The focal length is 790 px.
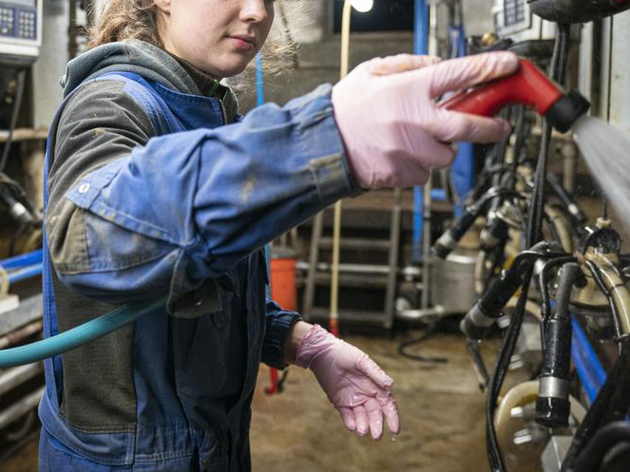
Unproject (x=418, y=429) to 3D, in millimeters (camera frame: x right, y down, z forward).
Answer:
(525, 999, 4200)

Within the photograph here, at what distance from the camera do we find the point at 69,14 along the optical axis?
16.7 feet

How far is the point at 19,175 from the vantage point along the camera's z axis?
6322 millimetres

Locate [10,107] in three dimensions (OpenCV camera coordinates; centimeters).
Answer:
(-208, -88, 519)

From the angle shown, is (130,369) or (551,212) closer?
(130,369)

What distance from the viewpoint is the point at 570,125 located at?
90 cm

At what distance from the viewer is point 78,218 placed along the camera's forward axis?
2.80 ft

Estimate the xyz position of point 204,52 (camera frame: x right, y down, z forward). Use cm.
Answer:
(-19, -31, 132)

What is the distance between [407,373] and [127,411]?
13.0 ft

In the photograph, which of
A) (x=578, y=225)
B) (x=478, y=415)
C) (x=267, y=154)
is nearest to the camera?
(x=267, y=154)

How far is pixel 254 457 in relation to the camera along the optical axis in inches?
151

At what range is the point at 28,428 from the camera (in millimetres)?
3854

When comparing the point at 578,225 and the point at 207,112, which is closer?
the point at 207,112

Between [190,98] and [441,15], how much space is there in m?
7.20

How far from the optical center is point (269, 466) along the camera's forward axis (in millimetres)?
3733

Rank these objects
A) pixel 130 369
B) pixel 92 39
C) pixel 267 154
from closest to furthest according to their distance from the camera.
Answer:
pixel 267 154 < pixel 130 369 < pixel 92 39

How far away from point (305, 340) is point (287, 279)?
2884mm

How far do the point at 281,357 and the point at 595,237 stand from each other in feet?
2.65

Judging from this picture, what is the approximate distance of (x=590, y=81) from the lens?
306 centimetres

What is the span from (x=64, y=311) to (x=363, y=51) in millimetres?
7450

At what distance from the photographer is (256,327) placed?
1.42m

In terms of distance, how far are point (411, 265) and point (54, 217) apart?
5302 mm

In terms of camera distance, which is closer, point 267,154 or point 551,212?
point 267,154
